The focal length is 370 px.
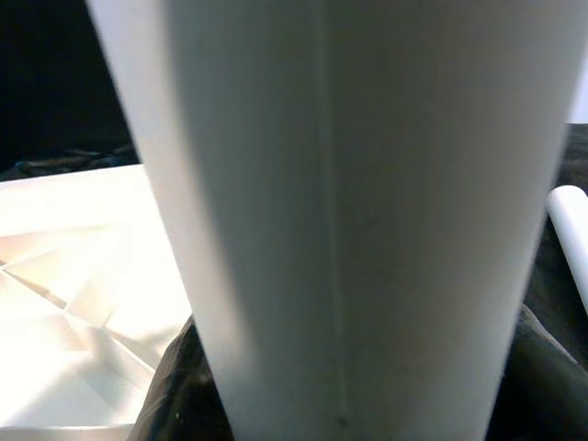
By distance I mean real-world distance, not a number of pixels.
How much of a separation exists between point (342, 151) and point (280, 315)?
2.6cm

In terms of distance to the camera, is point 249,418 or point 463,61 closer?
point 463,61

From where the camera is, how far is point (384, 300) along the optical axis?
5.3 cm

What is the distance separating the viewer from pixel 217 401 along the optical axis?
0.208 ft

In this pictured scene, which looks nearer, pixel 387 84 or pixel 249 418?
pixel 387 84

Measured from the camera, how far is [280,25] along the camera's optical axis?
1.58 inches

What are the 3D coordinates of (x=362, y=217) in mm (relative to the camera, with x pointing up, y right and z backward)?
(0, 9, -48)

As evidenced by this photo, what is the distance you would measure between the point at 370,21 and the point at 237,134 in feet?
0.07

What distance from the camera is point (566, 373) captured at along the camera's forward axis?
0.06 meters

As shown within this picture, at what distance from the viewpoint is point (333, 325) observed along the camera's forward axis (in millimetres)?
55

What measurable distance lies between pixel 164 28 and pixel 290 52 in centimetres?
1.6

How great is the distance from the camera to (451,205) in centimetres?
4.9

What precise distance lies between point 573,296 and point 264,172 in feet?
0.95

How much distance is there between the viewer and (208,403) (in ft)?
0.20

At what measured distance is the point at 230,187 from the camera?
50 millimetres

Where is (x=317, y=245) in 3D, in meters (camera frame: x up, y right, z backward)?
(-0.004, 0.003, -0.050)

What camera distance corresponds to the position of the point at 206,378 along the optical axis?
6.3 cm

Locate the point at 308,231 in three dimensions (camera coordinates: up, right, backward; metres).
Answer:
(-0.002, 0.002, -0.050)

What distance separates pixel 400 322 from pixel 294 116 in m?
0.03
